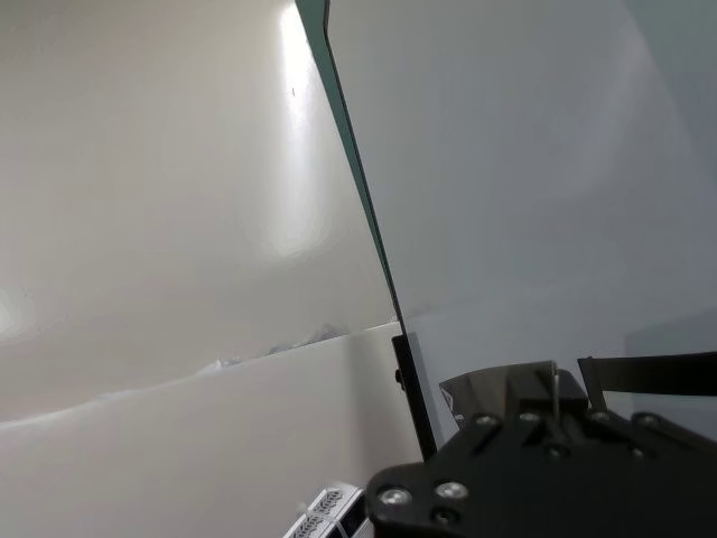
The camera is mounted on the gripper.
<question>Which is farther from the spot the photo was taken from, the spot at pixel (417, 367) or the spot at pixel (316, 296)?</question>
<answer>spot at pixel (316, 296)</answer>
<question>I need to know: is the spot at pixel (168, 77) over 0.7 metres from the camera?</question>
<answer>Yes.</answer>
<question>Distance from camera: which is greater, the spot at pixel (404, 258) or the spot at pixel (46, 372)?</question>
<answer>spot at pixel (46, 372)</answer>
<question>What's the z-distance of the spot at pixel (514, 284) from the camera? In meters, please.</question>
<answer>0.422</answer>
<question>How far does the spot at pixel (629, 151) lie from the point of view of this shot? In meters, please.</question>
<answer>0.265</answer>
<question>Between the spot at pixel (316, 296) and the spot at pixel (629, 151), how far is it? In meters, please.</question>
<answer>1.023</answer>
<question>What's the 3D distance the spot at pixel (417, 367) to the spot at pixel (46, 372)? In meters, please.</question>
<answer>0.735</answer>
